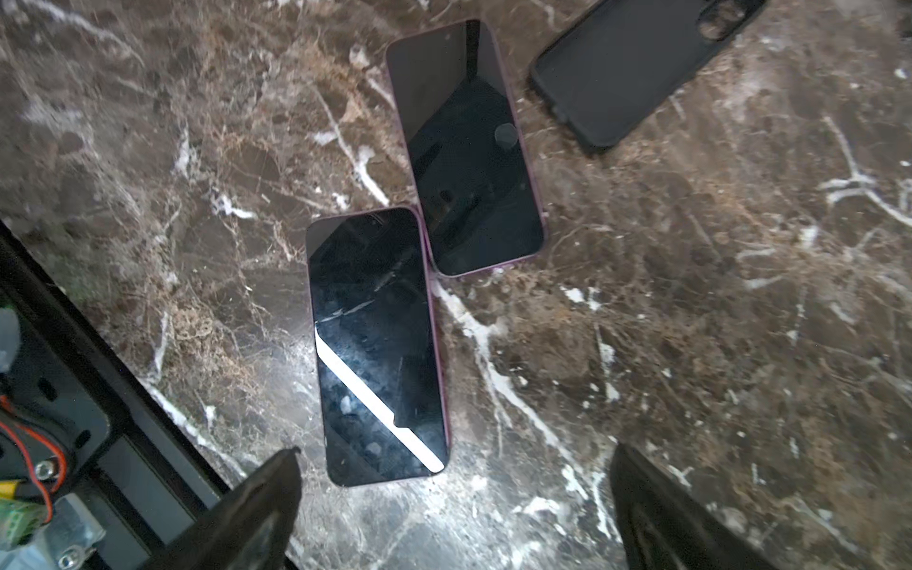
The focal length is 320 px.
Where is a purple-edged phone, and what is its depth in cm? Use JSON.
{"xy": [457, 117], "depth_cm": 20.0}
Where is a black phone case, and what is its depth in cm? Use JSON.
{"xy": [634, 48], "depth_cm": 20.6}
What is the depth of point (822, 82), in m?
0.204
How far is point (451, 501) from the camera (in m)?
0.182
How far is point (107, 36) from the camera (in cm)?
21.6
